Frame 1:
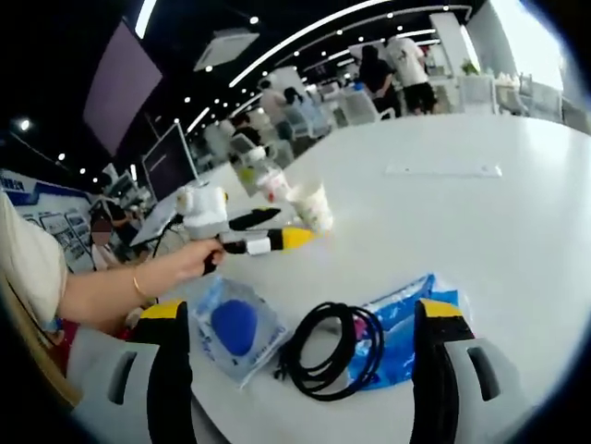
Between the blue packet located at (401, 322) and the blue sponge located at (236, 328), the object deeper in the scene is the blue sponge.
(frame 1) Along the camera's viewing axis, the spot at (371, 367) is 12.6 cm out.
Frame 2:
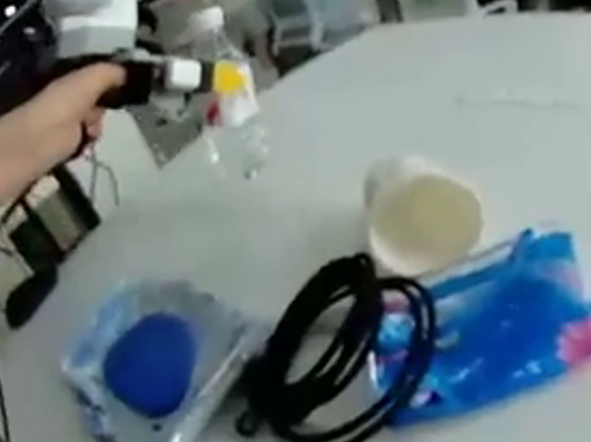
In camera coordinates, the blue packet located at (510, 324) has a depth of 20.1 cm.
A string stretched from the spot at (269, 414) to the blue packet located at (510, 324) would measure 13.5 cm.
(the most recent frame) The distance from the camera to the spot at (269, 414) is 22.7 cm.
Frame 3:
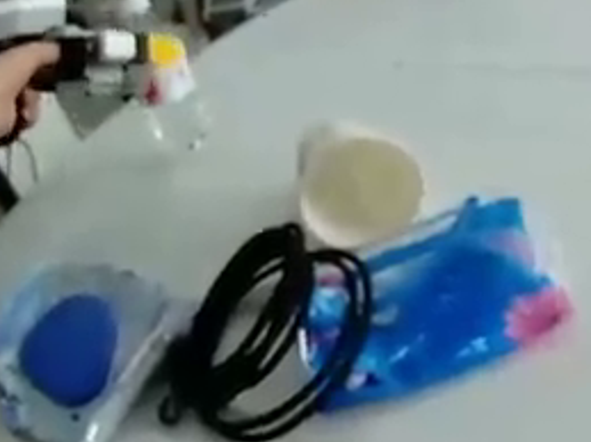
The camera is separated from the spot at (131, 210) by 43.0 cm.
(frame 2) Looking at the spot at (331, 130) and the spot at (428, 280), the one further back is the spot at (331, 130).
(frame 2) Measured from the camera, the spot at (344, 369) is 19.7 cm away.
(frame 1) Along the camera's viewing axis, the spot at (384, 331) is 15.4 cm out.
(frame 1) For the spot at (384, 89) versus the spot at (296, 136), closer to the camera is the spot at (384, 89).
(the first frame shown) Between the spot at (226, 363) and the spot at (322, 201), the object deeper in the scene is the spot at (322, 201).
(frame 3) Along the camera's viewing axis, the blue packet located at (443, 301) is 21.2 cm out.
